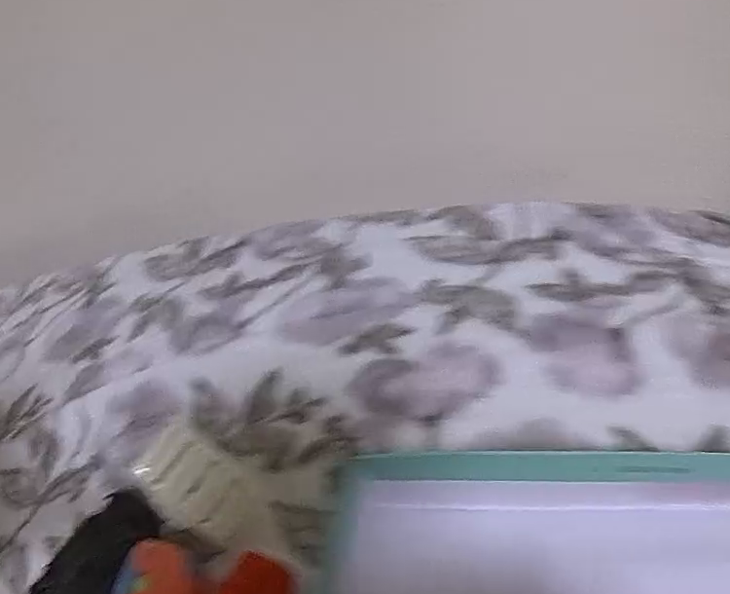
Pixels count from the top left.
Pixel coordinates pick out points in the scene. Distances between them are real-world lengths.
the spot at (x=84, y=575)–the spot at (x=205, y=541) distance: 0.059 metres
distance camera to the spot at (x=84, y=575): 0.220 metres
Distance (the spot at (x=716, y=101), the spot at (x=298, y=257)): 0.290 metres
the spot at (x=716, y=101) distance from viewpoint: 0.323 metres
